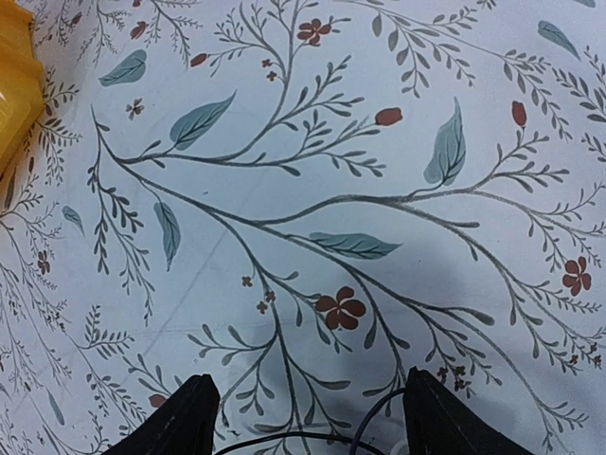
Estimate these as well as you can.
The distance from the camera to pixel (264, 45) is 4.6 in.
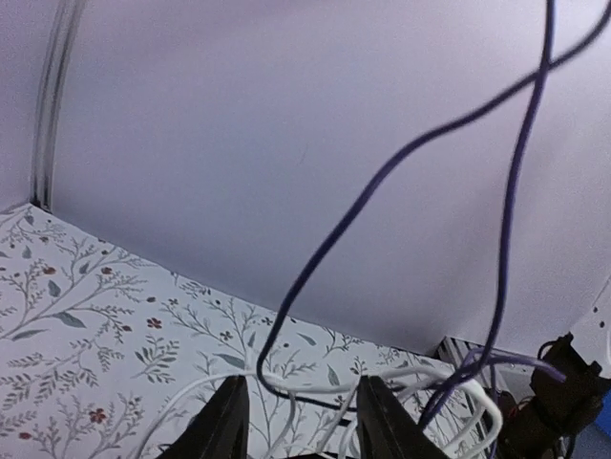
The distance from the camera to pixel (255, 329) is 14.2 in.
